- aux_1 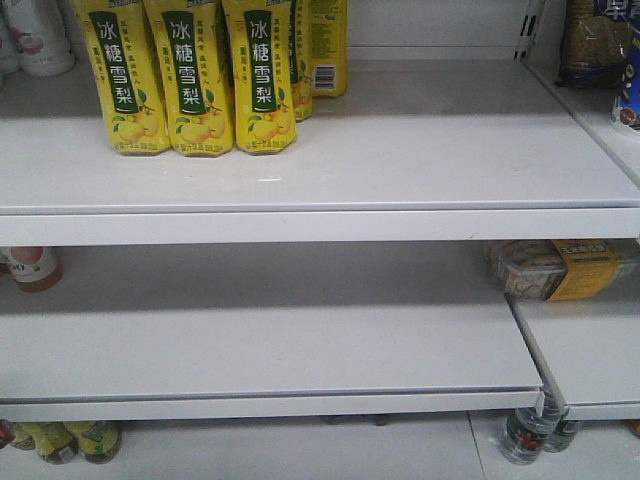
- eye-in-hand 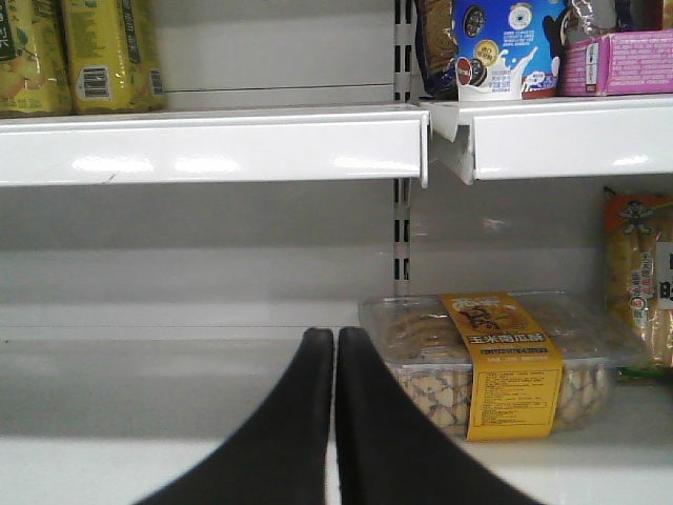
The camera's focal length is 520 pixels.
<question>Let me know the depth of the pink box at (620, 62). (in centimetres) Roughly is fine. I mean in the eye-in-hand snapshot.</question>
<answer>~30 cm</answer>
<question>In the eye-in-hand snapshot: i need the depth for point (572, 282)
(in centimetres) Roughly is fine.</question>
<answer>~62 cm</answer>
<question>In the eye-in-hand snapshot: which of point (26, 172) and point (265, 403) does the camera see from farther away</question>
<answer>Point (26, 172)</answer>
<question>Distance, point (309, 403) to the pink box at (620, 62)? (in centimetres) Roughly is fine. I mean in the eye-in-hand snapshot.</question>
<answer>~30 cm</answer>
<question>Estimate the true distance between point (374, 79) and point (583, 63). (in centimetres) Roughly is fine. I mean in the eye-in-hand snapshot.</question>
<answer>~28 cm</answer>
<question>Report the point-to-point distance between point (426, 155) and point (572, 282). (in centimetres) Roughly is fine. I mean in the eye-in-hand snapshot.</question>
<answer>~43 cm</answer>
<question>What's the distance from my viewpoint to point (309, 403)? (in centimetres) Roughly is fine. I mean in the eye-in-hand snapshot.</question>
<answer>~8 cm</answer>
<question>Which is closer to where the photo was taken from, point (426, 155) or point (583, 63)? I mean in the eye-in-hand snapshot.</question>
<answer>Point (426, 155)</answer>
